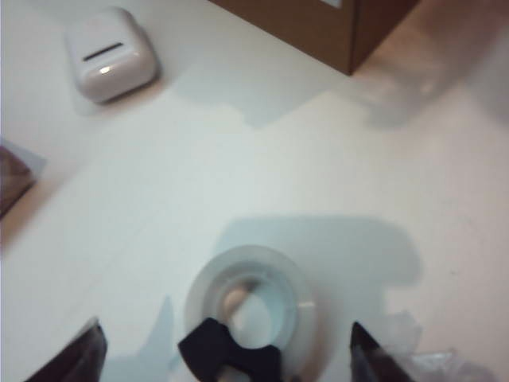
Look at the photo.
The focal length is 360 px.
The arm brings its fingertips to the brown cardboard box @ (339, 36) by translating the gripper 46 mm right, 60 mm up and 126 mm forward.
